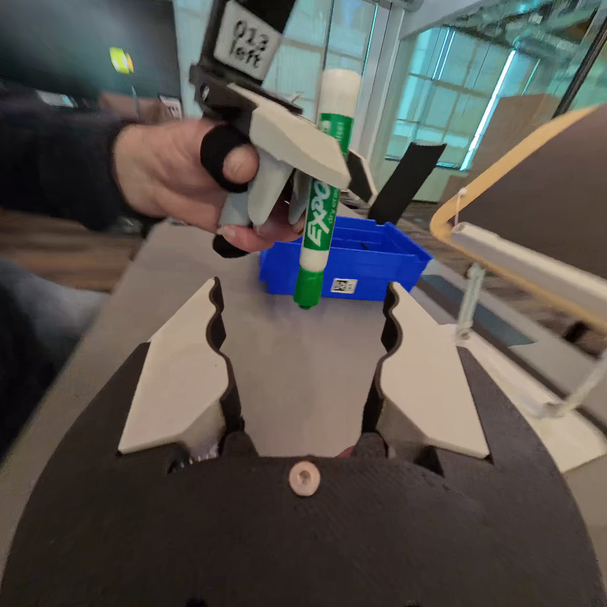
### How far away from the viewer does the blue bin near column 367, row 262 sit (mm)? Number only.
429

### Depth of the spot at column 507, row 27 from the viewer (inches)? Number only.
150.1

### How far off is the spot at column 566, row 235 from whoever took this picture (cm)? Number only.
24.3

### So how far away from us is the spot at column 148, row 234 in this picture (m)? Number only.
2.179

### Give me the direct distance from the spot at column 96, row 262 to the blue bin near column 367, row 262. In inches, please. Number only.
82.2

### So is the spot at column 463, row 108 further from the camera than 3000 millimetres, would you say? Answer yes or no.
Yes

